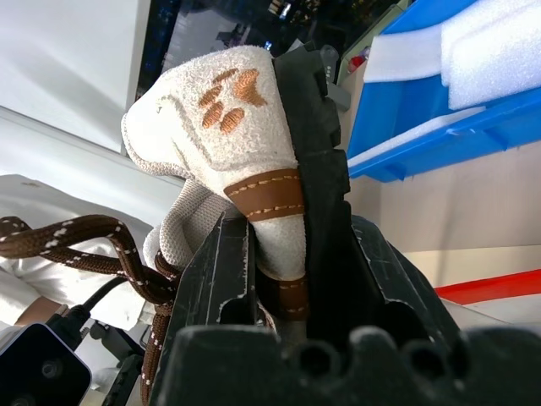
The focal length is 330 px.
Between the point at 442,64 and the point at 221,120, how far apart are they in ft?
1.295

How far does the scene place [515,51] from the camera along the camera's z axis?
0.289m

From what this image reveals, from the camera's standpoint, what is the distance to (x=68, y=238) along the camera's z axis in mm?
83

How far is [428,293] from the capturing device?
0.063 m

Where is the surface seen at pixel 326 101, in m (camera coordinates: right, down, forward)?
(0.014, -0.023, 0.079)

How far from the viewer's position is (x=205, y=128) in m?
0.073

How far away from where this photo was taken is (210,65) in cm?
7.9

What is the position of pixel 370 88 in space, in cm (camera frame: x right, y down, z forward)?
(14.0, -15.2, 45.0)

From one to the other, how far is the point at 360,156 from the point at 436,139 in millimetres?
100

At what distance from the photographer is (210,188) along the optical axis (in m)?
0.076

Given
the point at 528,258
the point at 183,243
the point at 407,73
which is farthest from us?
the point at 407,73

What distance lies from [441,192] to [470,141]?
0.225 feet

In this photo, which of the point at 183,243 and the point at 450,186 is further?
the point at 450,186

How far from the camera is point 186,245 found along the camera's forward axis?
9.4 centimetres

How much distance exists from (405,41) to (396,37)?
0.050ft

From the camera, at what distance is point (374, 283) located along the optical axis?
2.49 inches

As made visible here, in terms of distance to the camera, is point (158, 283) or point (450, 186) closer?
point (158, 283)

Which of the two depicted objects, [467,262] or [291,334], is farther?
[467,262]

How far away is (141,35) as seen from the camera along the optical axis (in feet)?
3.256

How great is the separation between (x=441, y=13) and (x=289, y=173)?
454mm

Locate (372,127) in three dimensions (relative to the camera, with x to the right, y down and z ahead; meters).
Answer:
(0.137, -0.096, 0.435)

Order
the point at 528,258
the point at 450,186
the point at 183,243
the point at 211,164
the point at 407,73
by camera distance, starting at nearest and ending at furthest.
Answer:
the point at 211,164, the point at 183,243, the point at 528,258, the point at 450,186, the point at 407,73
